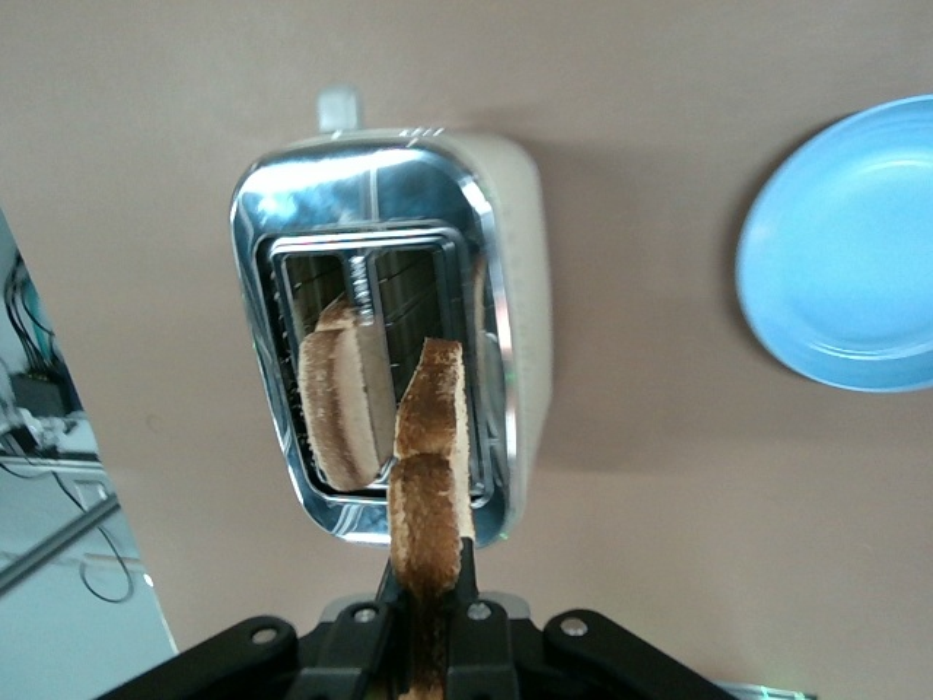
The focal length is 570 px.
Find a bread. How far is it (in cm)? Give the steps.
Location: (344, 379)
Edge pixels: (331, 304), (362, 488)
Span in the image = sqrt((362 - 331)^2 + (488 - 304)^2) = 187 px
Physical span ≈ 10.3 cm
Distance = focal length * physical span / span in the image = 570 * 10.3 / 187 = 31.4 cm
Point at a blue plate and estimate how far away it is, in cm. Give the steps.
Location: (834, 270)
Edge pixels: (834, 124), (834, 385)
Span in the image = 385 - 124 = 261 px
Physical span ≈ 18.5 cm
Distance = focal length * physical span / span in the image = 570 * 18.5 / 261 = 40.4 cm
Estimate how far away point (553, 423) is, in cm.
50.6
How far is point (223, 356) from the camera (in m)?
0.56
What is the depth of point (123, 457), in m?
0.65
